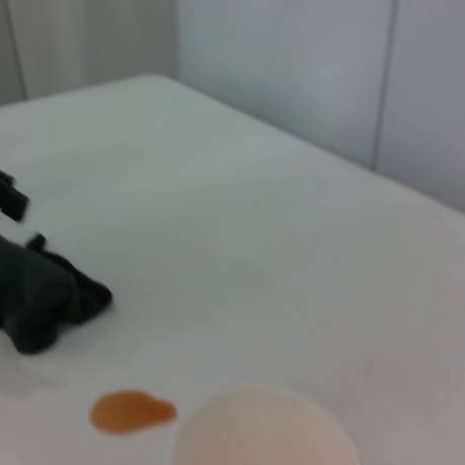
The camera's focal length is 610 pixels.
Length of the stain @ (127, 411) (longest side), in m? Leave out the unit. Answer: 0.048
